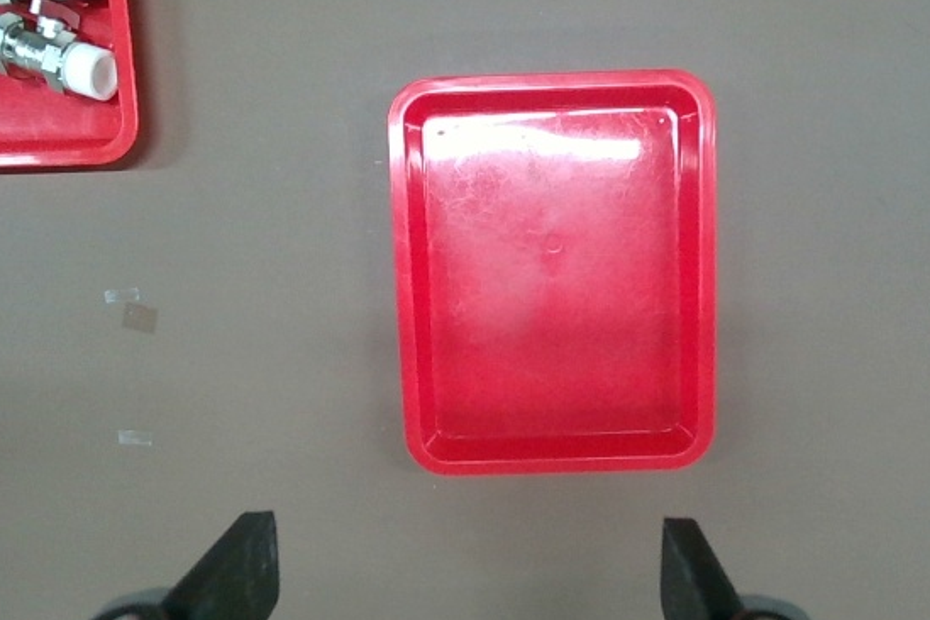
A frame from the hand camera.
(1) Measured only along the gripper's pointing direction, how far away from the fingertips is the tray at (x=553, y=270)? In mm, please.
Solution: About 409 millimeters.
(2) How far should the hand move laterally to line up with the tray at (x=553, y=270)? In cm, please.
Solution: Right: 4.4 centimeters.
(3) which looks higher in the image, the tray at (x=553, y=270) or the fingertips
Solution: The tray at (x=553, y=270).
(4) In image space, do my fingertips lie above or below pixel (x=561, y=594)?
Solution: Above.
